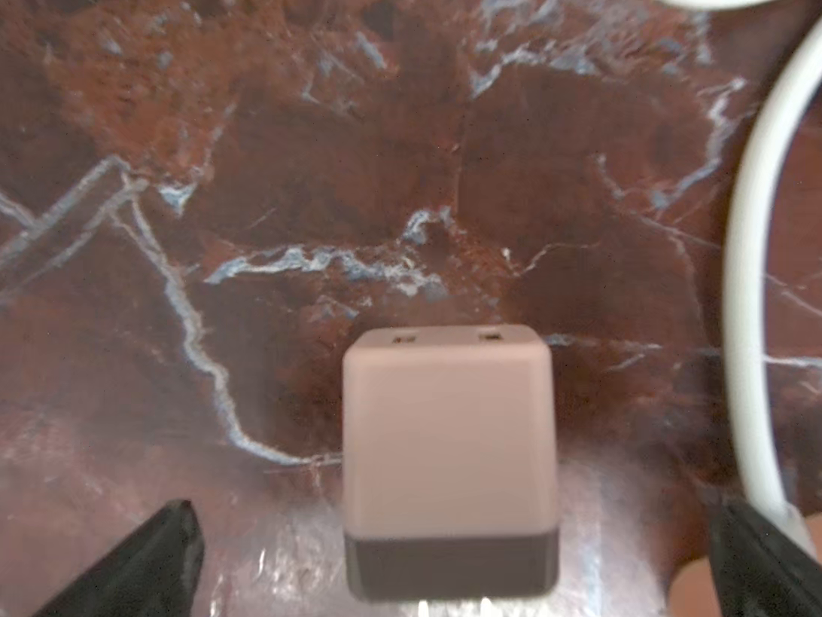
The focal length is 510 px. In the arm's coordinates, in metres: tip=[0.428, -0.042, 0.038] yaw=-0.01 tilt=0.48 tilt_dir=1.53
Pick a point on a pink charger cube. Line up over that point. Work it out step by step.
Pink charger cube: pixel (449, 454)
Where the gripper would land: (452, 526)
Gap right in the image: about 0.000 m
Gap up in the image: about 0.012 m
Image right, in the arm's axes = (cos(yaw), sin(yaw)) = (cos(-0.01), sin(-0.01)) = (1.000, -0.010)
Image up, in the arm's axes = (-sin(yaw), cos(yaw)) = (0.010, 1.000)
Move = gap right * image right + gap up * image up = 0.000 * (1.000, -0.010) + 0.012 * (0.010, 1.000) = (0.000, 0.012) m
Target = tip + move = (0.428, -0.042) + (0.000, 0.012) = (0.428, -0.030) m
Distance to move = sqrt(0.000^2 + 0.012^2) = 0.012 m
Lined up already (within 0.02 m)? 0.012 < 0.02, so yes
